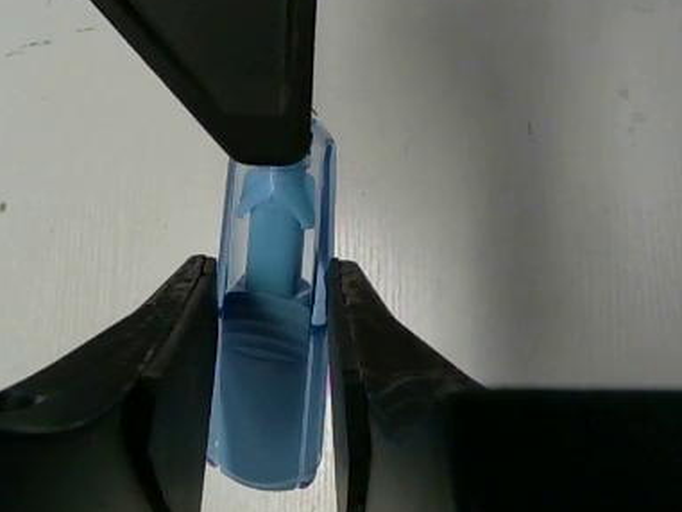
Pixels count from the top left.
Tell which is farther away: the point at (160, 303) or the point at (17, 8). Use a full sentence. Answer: Comparing the point at (17, 8) and the point at (160, 303), the more distant object is the point at (17, 8).
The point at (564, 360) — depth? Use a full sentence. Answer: As far as I can tell, the point at (564, 360) is 14.6 in from the camera.
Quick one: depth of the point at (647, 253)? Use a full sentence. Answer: The estimated depth of the point at (647, 253) from the camera is 14.5 in.
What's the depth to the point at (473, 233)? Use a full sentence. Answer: The camera is separated from the point at (473, 233) by 15.2 in.
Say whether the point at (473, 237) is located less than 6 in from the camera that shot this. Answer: no
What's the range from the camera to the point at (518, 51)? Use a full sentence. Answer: In this image, the depth of the point at (518, 51) is roughly 15.5 in.
